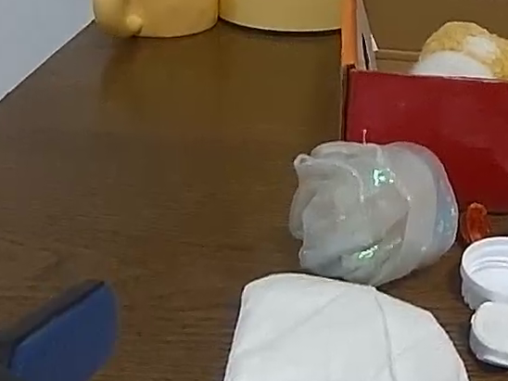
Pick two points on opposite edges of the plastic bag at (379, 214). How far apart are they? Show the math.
Actual size ≈ 6.5 cm
Edges: (290, 213), (457, 215)
Apparent size = √((457 - 290)² + (215 - 213)²) = 167 px
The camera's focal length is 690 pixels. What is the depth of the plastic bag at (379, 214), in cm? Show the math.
Depth = focal length × actual size / apparent size = 690 × 6.5 / 167 = 26.9 cm
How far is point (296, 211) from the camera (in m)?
0.267
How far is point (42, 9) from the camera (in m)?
0.857
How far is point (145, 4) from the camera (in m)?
0.548
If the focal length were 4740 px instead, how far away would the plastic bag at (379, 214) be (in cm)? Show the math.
Depth = focal length × actual size / apparent size = 4740 × 6.5 / 167 = 184.5 cm
